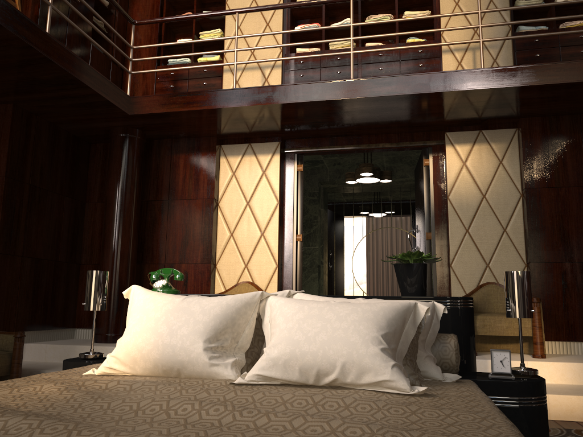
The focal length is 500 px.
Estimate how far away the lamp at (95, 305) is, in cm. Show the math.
Edge pixels: (97, 270), (91, 358)
True span ≈ 40.7 cm
Apparent span = √((97 - 91)² + (358 - 270)²) = 88 px
Distance = focal length × true span / apparent span = 500 × 40.7 / 88 = 231.2 cm
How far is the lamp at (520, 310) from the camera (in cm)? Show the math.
Edge pixels: (516, 270), (524, 375)
True span ≈ 40.7 cm
Apparent span = √((524 - 516)² + (375 - 270)²) = 105 px
Distance = focal length × true span / apparent span = 500 × 40.7 / 105 = 193.8 cm
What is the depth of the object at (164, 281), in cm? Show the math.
Edge pixels: (148, 278), (184, 278)
True span ≈ 17.9 cm
Apparent span = 184 - 148 = 36 px
Distance = focal length × true span / apparent span = 500 × 17.9 / 36 = 248.6 cm
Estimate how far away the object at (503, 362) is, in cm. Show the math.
Edge pixels: (501, 349), (501, 379)
True span ≈ 10.6 cm
Apparent span = 379 - 349 = 30 px
Distance = focal length × true span / apparent span = 500 × 10.6 / 30 = 176.7 cm
